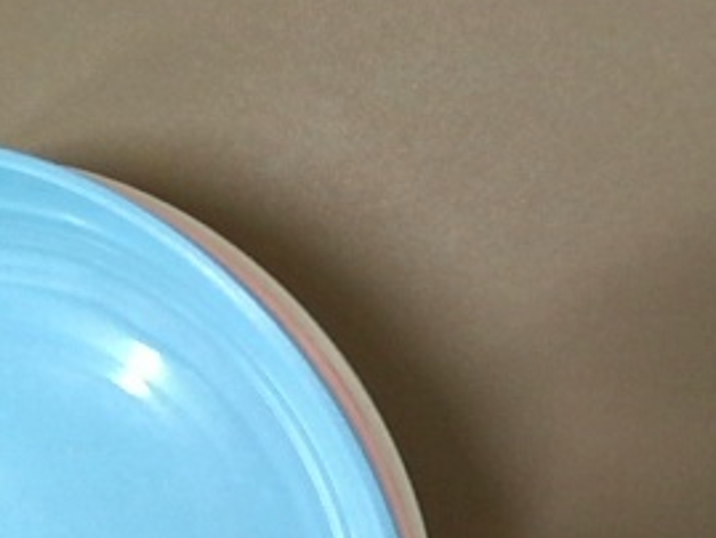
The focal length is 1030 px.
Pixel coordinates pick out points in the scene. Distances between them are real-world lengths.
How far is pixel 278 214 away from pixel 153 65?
0.145ft

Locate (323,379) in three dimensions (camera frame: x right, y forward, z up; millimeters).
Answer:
(-6, 184, -20)

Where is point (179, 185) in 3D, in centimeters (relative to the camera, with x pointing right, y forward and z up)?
(-4.0, 23.5, 1.8)

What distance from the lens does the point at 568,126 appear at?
0.212 metres

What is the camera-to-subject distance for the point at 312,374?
0.597ft

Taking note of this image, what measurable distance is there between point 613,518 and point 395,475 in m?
0.051

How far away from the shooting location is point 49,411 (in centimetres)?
23.3

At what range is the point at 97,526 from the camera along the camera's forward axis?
0.232 meters

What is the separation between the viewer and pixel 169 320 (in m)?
0.219

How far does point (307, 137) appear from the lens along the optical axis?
8.95 inches

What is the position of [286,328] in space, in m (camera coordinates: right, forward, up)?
(-0.013, 0.185, -0.011)

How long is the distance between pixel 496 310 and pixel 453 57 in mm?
53

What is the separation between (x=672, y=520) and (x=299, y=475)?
78 mm

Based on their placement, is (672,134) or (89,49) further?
(89,49)

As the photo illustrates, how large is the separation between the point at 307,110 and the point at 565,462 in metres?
0.093

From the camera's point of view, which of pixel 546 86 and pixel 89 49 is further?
pixel 89 49

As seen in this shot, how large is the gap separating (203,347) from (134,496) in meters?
0.040

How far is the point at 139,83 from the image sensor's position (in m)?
0.238

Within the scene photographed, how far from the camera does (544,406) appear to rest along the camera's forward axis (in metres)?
0.214

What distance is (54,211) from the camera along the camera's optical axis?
212mm
